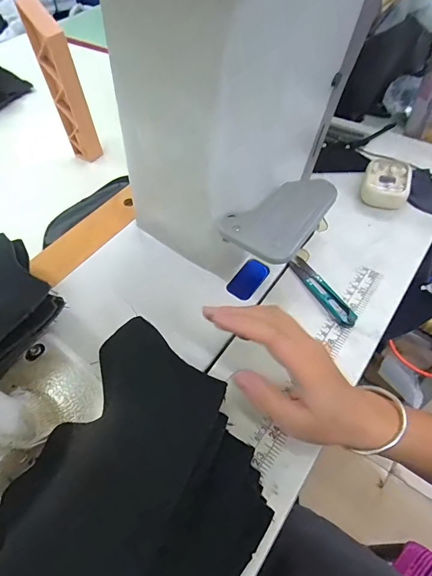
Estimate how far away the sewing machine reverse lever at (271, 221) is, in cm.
32.6
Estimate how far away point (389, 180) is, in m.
0.450
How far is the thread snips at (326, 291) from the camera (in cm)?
38.3
